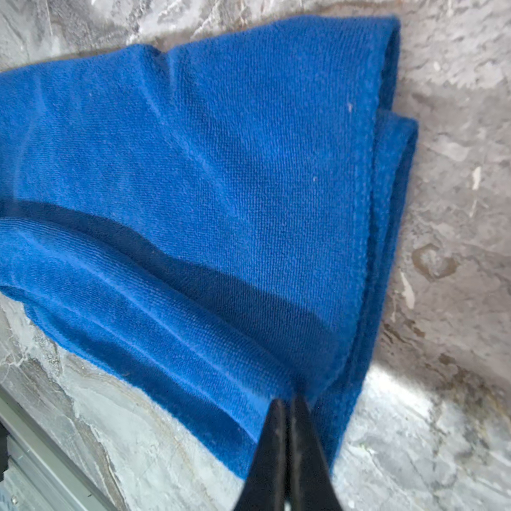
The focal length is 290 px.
Operator: to get to the blue towel @ (199,174), which way does the gripper go and how far on each axis
In cm, please.
Robot: Getting the fingertips onto the blue towel @ (199,174) requires moving 3.6cm to the left, 5.9cm up and 6.5cm forward.
